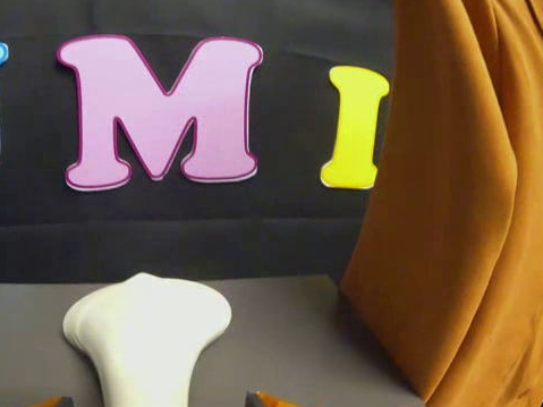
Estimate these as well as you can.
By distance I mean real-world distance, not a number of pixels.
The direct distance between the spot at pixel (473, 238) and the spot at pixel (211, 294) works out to 7.1 in.
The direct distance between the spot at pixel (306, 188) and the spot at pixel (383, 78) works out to 14.6 in.
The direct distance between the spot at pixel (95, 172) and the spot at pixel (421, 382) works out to 24.0 in.
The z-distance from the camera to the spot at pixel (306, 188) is 32.6 in.
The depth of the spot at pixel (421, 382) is 8.3 in.
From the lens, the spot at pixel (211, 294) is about 10.0 in away.
